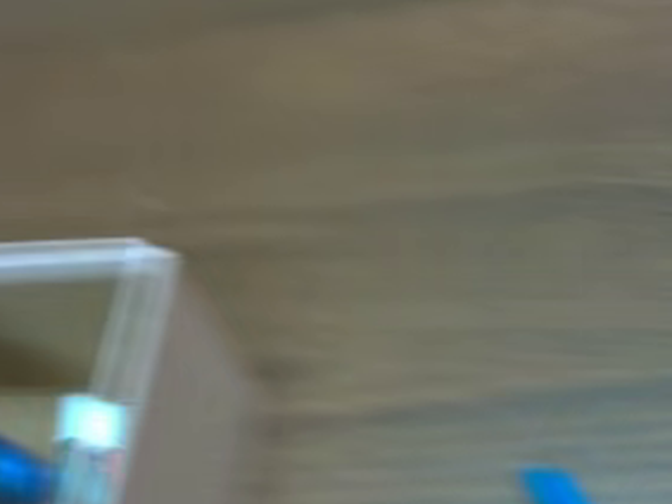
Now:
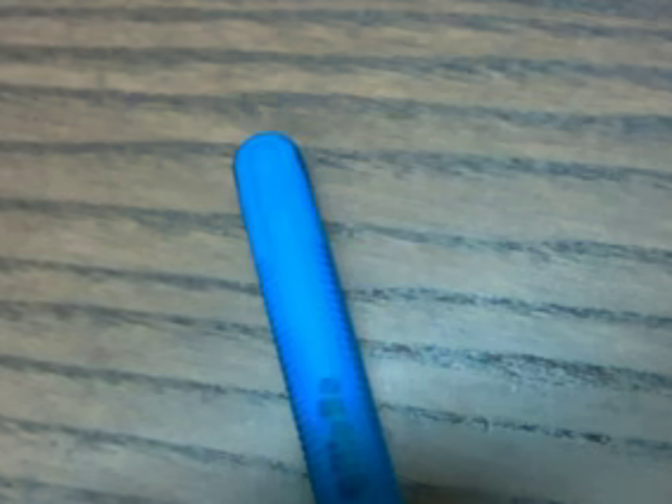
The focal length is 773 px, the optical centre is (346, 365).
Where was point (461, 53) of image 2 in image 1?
[619, 420]
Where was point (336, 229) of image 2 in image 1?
[583, 496]
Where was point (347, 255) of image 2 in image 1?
out of view
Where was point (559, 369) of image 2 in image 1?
out of view
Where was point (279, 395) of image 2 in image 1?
out of view
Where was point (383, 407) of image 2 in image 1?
out of view
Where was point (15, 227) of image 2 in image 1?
out of view
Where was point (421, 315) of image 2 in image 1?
out of view
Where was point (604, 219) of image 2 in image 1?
out of view
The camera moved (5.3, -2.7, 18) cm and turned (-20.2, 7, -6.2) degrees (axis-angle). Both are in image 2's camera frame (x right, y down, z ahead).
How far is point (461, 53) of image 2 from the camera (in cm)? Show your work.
Same point in image 1: (619, 420)
Lens distortion: small
With the camera's turn undone = (619, 420) rotated by (20.2, -7, 6.2) degrees = (530, 169)
Shift in y = 169 - 53 = 116 px
Pixels from centre = 169 - 365 = -196 px
Depth = (focal length × move down - pixels from centre × move ahead) / shift = (773 × (-2.7) - (-196) × 18) / 116 = (-2087.1 - (-3528)) / 116 = 1440.9 / 116 = 12.4 cm
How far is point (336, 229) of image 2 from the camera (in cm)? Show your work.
Same point in image 1: (583, 496)
Lens distortion: small
With the camera's turn undone = (583, 496) rotated by (20.2, -7, 6.2) degrees = (482, 240)
Shift in x = 482 - 336 = 146 px
Pixels from centre = 482 - 346 = 136 px
Depth = (focal length × move right - pixels from centre × move ahead) / shift = (773 × 5.3 - 136 × 18) / 146 = (4096.9 - 2448) / 146 = 1648.9 / 146 = 11.3 cm
